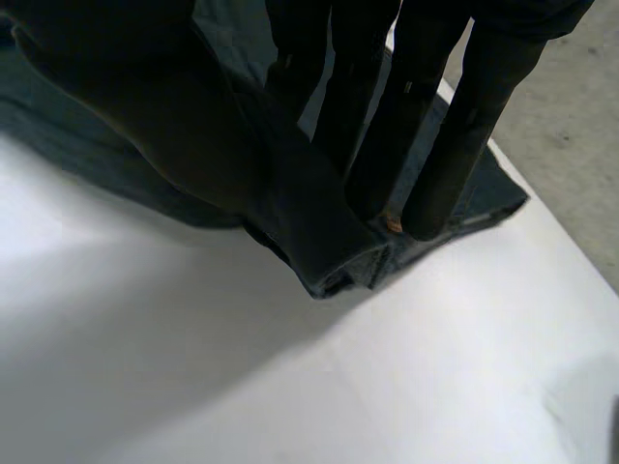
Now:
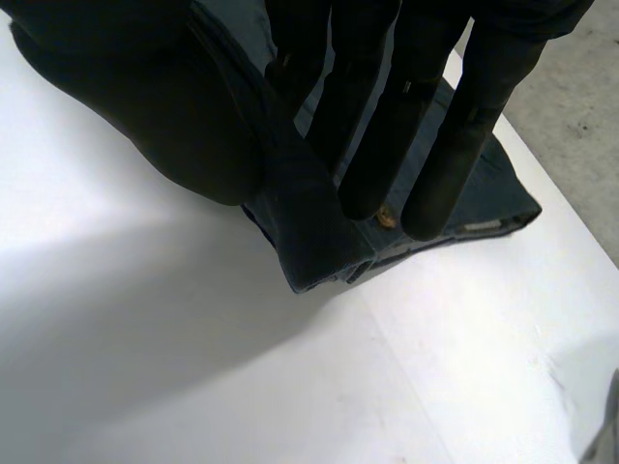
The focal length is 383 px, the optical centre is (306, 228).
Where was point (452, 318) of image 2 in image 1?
[428, 345]
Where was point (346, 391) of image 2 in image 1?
[291, 447]
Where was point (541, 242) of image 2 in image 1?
[526, 256]
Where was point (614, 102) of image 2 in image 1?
[593, 111]
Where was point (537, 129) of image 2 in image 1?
[517, 140]
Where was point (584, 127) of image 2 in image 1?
[565, 137]
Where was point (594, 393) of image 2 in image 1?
[595, 426]
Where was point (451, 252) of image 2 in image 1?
[426, 269]
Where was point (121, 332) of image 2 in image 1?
out of view
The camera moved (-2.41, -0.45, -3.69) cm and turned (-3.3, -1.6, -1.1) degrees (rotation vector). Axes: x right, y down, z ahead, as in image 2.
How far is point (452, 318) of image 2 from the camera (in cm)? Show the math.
In image 1: (428, 345)
Lens distortion: small
With the camera's turn undone = (428, 345) rotated by (3.3, 1.6, 1.1) degrees = (436, 325)
Parallax in x = 436 - 452 = -16 px
Pixels from centre = 436 - 306 = 130 px
Depth = (focal length · move right - pixels from centre · move ahead) / parallax = (383 · (-2.41) - 130 · (-3.69)) / (-16) = (-923.03 - (-479.7)) / (-16) = -443.33 / (-16) = 27.7 cm
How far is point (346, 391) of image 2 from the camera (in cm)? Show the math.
In image 1: (291, 447)
Lens distortion: small
With the camera's turn undone = (291, 447) rotated by (3.3, 1.6, 1.1) degrees = (298, 418)
Parallax in x = 298 - 346 = -48 px
Pixels from centre = 298 - 306 = -8 px
Depth = (focal length · move right - pixels from centre · move ahead) / parallax = (383 · (-2.41) - (-8) · (-3.69)) / (-48) = (-923.03 - 29.52) / (-48) = -952.55 / (-48) = 19.8 cm
